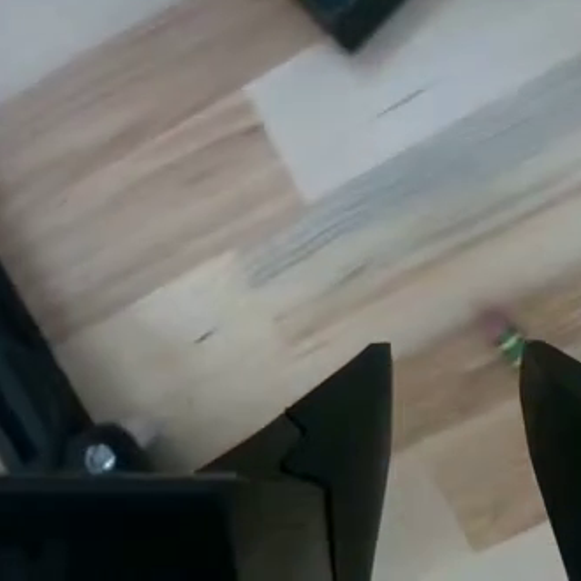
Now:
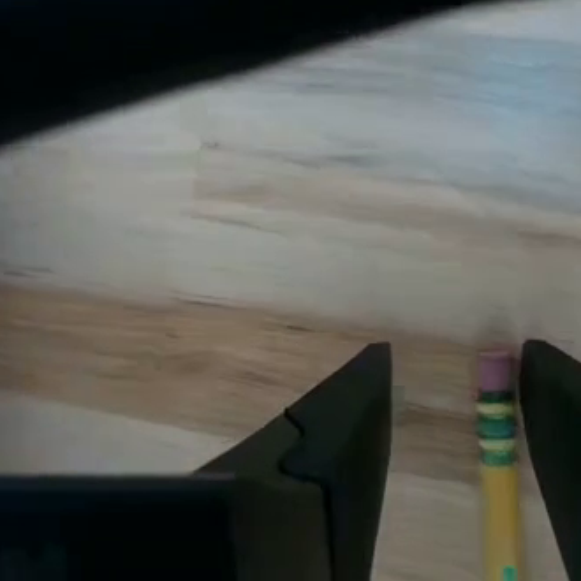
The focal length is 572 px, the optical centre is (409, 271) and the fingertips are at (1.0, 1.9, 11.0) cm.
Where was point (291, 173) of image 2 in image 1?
[326, 303]
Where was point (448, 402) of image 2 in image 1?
[481, 359]
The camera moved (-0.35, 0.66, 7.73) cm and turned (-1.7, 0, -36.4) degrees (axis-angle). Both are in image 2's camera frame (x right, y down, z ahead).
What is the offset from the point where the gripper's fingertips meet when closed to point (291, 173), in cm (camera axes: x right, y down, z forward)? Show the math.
Match in image 1: (326, 303)
Lens distortion: small
Corrected for the turn = (326, 303) rotated by (1.7, 0, 36.4) degrees = (328, 232)
Disparity in y = 232 - 173 = 59 px
Pixels from centre = 232 - 271 = -39 px
Depth = (focal length * move down - pixels from centre * move ahead) / disparity = (572 * 0.66 - (-39) * 7.73) / 59 = (377.52 - (-301.47)) / 59 = 678.99 / 59 = 11.5 cm
Right of the camera = (x - centre x) * depth / focal length = (291 - 409) * 11.5 / 572 = -2.4 cm
Down from the camera = (y - centre y) * depth / focal length = (173 - 271) * 11.5 / 572 = -2.0 cm
Offset = (right, down, depth) - fingertips = (-2.4, -2.0, 11.5) - (1.0, 1.9, 11.0) = (-3.4, -3.9, 0.5) cm
Is that point where the fingertips would close? no
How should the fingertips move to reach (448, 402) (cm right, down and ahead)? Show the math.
Match in image 1: (481, 359)
Lens distortion: small
Corrected for the turn = (481, 359) rotated by (1.7, 0, 36.4) degrees = (420, 368)
Disparity in y = 368 - 402 = -34 px
Pixels from centre = 368 - 271 = 97 px
Depth = (focal length * move down - pixels from centre * move ahead) / disparity = (572 * 0.66 - 97 * 7.73) / (-34) = (377.52 - 749.81) / (-34) = -372.29 / (-34) = 10.9 cm
Right of the camera = (x - centre x) * depth / focal length = (448 - 409) * 10.9 / 572 = 0.7 cm
Down from the camera = (y - centre y) * depth / focal length = (402 - 271) * 10.9 / 572 = 2.5 cm
Offset = (right, down, depth) - fingertips = (0.7, 2.5, 10.9) - (1.0, 1.9, 11.0) = (-0.3, 0.6, -0.1) cm
Is that point where the fingertips would close? yes
